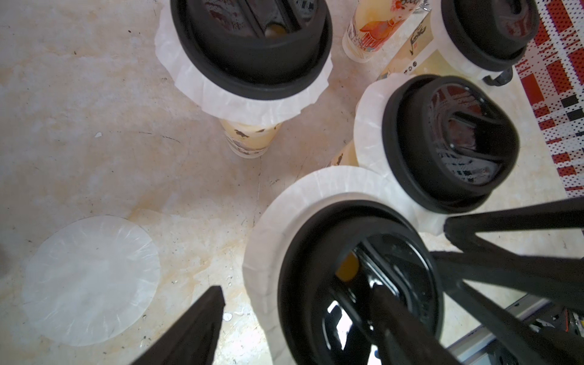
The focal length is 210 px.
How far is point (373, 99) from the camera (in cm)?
13.6
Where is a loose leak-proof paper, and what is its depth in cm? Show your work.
Pixel: (92, 281)
Endpoints: (62, 228), (120, 333)
Apparent span = √((120 − 62)² + (333 − 228)²) = 120 px
Actual span ≈ 12.0 cm
Distance from the camera = focal length × actual span ÷ apparent span = 210 × 12.0 ÷ 120 = 21.0 cm
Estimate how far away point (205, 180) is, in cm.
26.0
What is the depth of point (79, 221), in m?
0.220
